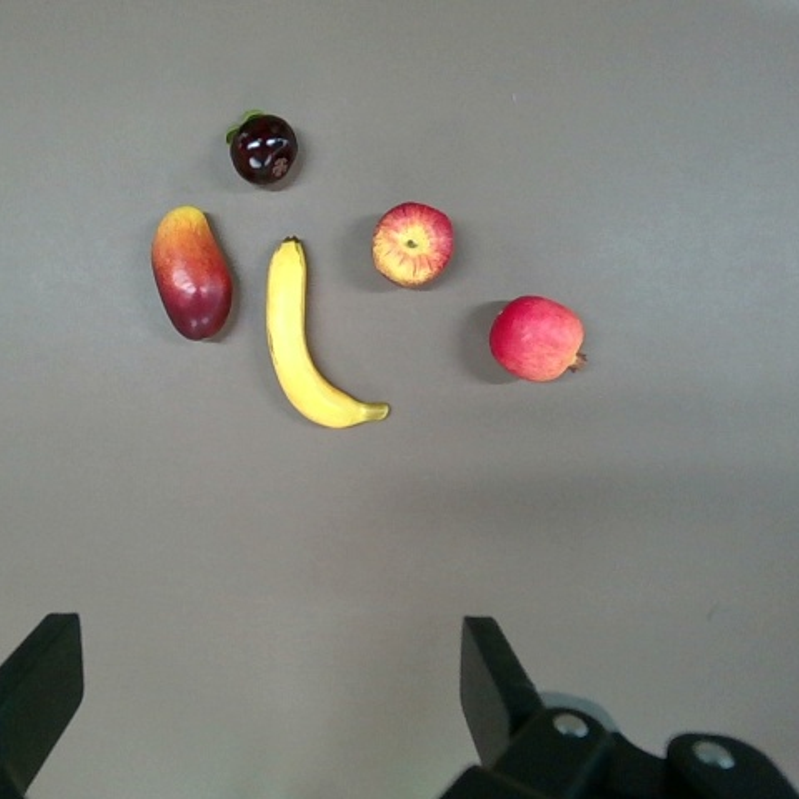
estimated depth of the apple at 411,245 = 55.5 centimeters
lateral correction for the apple at 411,245 = 9.6 centimeters right
Image-frame vertical shift to point the gripper at the apple at 411,245 = up
